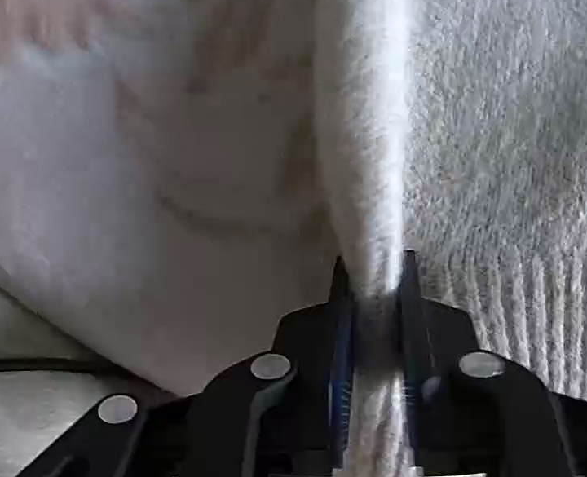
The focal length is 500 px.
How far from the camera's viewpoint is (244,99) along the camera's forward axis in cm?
12.6

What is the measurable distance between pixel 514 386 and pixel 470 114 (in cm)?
8.2

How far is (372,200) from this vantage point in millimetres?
113

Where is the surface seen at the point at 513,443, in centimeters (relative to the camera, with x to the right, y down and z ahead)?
(2.9, 3.0, 6.2)

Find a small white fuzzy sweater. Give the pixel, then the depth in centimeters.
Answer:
[580, 68], 13.0 centimeters

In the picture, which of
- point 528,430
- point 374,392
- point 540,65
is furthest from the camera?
point 540,65

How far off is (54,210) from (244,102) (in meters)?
0.058

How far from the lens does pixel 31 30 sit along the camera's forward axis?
12.5 cm

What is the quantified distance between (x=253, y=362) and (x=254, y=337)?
0.116ft

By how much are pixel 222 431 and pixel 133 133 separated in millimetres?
81

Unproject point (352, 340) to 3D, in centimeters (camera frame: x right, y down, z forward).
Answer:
(1.1, 2.1, 10.1)

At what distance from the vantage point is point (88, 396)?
122 mm

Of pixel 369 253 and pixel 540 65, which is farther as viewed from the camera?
pixel 540 65

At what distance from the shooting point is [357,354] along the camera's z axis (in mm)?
107

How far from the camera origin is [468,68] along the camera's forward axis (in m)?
0.130

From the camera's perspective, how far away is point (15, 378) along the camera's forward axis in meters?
0.118

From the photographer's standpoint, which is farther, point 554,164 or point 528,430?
point 554,164

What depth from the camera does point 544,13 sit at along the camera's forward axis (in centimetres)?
13.5
